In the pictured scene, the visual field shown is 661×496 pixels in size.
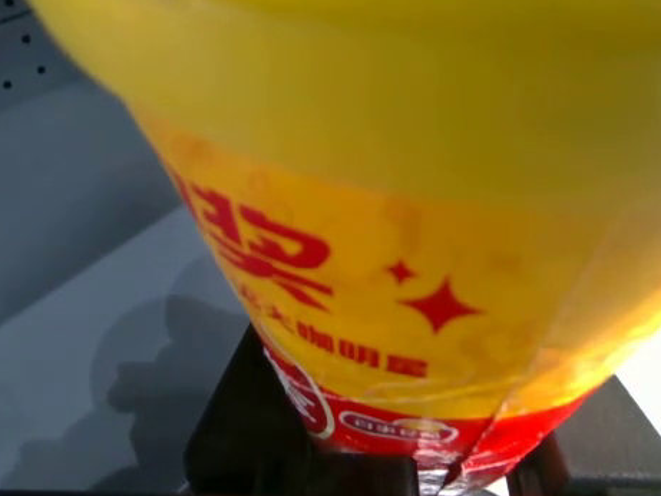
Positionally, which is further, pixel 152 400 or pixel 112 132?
pixel 112 132

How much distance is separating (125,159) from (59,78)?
86 millimetres

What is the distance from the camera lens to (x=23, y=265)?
0.839ft

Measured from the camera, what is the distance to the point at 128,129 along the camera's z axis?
12.93 inches

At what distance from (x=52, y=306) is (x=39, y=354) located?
2.6 centimetres

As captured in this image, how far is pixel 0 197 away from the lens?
0.917 feet

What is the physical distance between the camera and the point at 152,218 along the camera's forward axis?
0.287m

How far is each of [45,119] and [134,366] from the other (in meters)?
0.189

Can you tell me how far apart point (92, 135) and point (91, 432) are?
195mm

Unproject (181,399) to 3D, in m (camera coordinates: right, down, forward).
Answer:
(-0.070, 0.072, 0.226)

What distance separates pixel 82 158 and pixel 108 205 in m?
0.044

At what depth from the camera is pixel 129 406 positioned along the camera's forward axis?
0.724 ft

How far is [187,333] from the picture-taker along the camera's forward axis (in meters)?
0.247

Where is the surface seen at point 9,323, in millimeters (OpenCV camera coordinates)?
(-154, 36, 236)

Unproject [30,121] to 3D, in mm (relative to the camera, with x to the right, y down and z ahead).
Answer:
(-192, -82, 318)

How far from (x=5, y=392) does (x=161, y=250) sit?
9.8 centimetres

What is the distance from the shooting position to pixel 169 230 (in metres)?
0.284

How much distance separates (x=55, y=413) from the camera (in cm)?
21.5

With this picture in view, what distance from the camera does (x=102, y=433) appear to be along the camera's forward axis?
212mm

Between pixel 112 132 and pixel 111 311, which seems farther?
pixel 112 132
